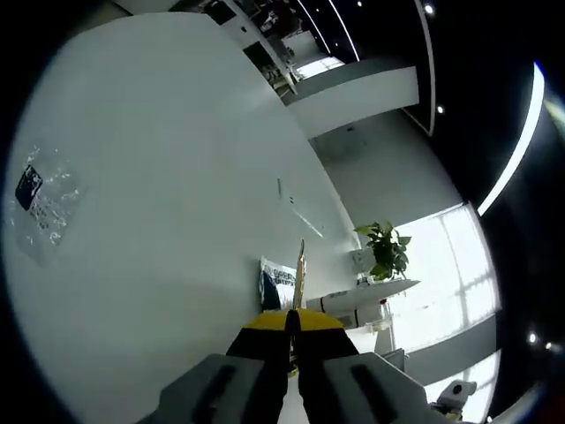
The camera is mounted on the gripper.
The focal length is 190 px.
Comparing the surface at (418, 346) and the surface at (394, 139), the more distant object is the surface at (394, 139).
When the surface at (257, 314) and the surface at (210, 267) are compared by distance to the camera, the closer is the surface at (210, 267).
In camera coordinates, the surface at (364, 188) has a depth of 262 centimeters.
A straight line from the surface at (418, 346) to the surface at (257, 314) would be 266 centimeters long.
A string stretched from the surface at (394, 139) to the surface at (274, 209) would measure 327 centimeters.
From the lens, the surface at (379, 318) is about 22 centimeters away.
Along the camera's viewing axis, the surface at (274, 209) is 30 centimeters out.
